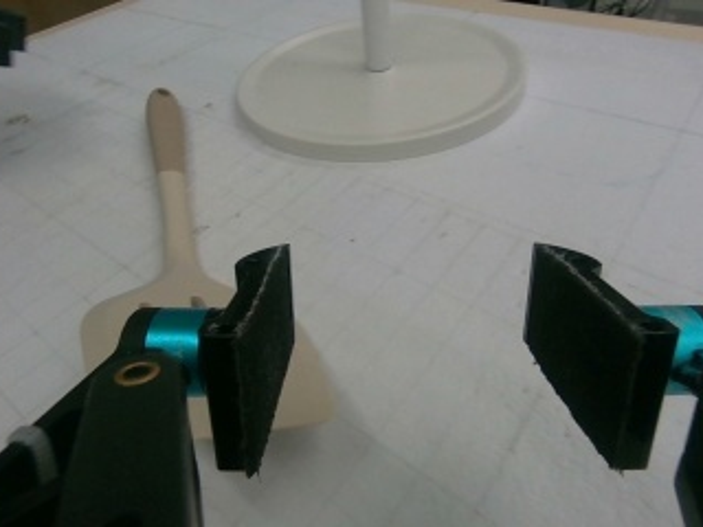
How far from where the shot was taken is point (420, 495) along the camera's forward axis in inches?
5.93

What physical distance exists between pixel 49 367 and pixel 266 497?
11.5 cm

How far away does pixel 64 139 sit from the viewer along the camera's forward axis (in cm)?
34.9

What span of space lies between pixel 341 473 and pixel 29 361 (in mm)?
146

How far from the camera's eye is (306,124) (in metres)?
0.304

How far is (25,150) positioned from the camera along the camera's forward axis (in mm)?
343

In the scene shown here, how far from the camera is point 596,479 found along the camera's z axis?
0.484ft

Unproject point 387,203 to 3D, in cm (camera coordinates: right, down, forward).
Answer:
(1.9, -3.2, 25.5)

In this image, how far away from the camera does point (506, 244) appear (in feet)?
0.733

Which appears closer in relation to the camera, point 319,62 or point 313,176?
point 313,176

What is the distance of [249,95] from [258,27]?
6.79 inches

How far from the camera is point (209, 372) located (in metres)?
0.070

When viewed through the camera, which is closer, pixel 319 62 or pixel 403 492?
pixel 403 492

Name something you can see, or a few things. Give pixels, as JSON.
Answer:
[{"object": "spatula blade", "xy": [115, 315]}]

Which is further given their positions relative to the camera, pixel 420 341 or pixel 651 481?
pixel 420 341

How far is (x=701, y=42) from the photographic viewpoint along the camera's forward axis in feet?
1.132

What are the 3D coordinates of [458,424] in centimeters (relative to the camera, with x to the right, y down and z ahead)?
(3.7, 5.6, 16.5)

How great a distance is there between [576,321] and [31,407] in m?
0.203
